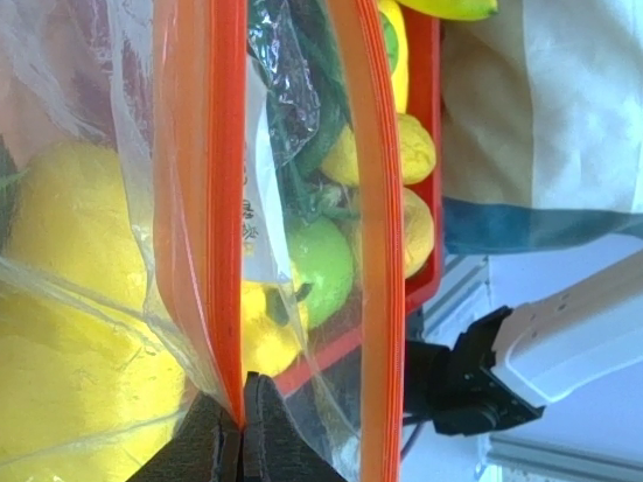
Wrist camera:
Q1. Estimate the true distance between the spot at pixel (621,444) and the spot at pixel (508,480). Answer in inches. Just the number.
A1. 7

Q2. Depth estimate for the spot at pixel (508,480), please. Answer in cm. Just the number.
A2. 102

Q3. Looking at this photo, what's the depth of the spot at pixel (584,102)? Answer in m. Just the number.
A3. 0.63

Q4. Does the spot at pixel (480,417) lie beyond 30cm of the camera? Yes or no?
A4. Yes.

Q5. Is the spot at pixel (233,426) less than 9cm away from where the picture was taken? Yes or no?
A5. No.

